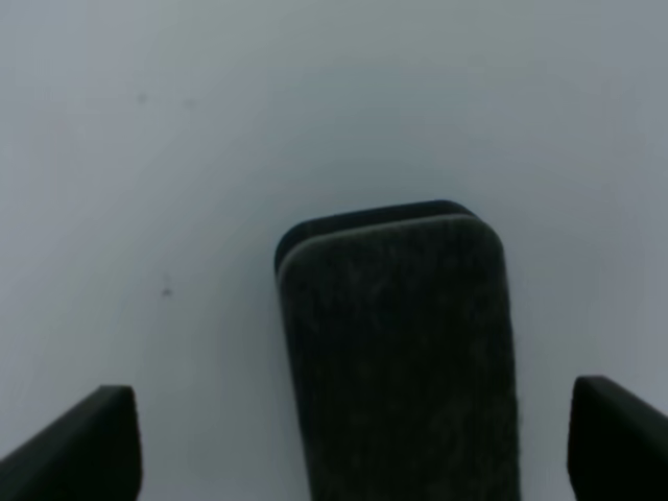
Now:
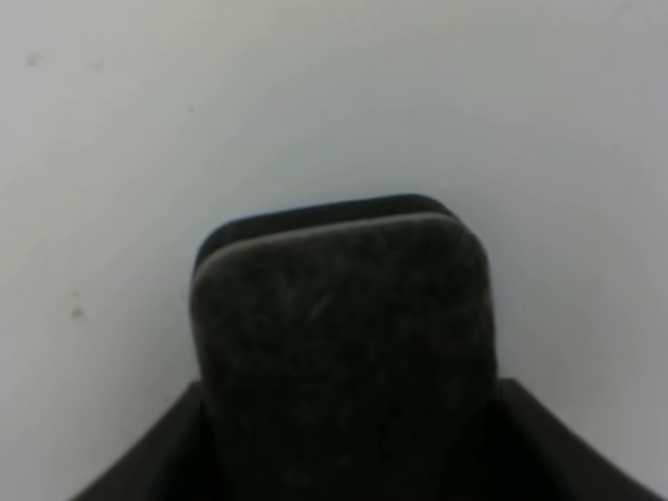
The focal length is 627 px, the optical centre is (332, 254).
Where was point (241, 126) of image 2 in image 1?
[296, 148]
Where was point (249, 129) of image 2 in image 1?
[302, 151]
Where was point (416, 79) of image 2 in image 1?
[431, 113]
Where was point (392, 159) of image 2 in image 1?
[412, 174]
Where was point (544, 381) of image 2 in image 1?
[530, 354]
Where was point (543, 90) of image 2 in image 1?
[529, 121]
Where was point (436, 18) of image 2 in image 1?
[447, 66]
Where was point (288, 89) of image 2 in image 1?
[333, 120]
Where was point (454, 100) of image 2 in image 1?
[460, 129]
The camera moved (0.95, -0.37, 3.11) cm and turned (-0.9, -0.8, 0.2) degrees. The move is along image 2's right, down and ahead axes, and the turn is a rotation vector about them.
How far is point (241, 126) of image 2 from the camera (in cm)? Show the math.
Same point in image 1: (296, 148)
Lens distortion: small
Without the rotation = (296, 148) rotated by (0.9, 0.8, -0.2) degrees = (304, 138)
Shift in x = 304 − 241 = 63 px
Pixels from centre = 304 − 332 = -28 px
Depth = (focal length × move right − pixels from centre × move ahead) / shift = (627 × 0.95 − (-28) × 3.11) / 63 = (595.65 − (-87.08)) / 63 = 682.73 / 63 = 10.8 cm
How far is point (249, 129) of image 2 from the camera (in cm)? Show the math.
Same point in image 1: (302, 151)
Lens distortion: small
Without the rotation = (302, 151) rotated by (0.9, 0.8, -0.2) degrees = (310, 141)
Shift in x = 310 − 249 = 61 px
Pixels from centre = 310 − 332 = -22 px
Depth = (focal length × move right − pixels from centre × move ahead) / shift = (627 × 0.95 − (-22) × 3.11) / 61 = (595.65 − (-68.42)) / 61 = 664.07 / 61 = 10.9 cm
